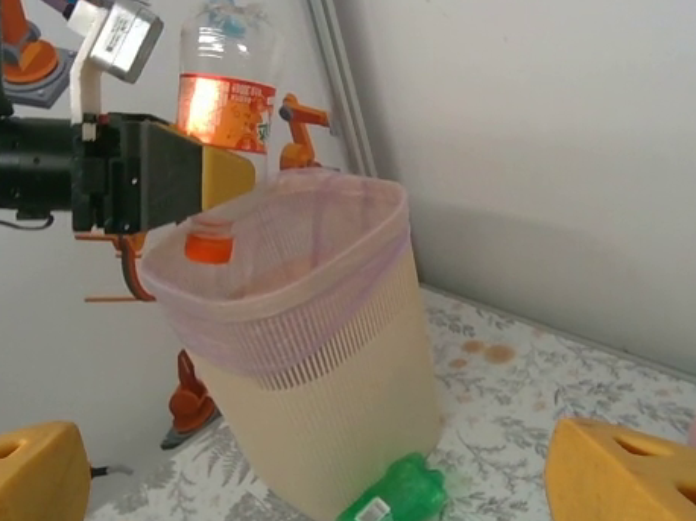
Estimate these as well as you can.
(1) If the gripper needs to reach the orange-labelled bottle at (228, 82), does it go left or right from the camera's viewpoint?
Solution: left
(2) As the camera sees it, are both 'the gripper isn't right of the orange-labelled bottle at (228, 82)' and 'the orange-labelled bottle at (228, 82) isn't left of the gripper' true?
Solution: no
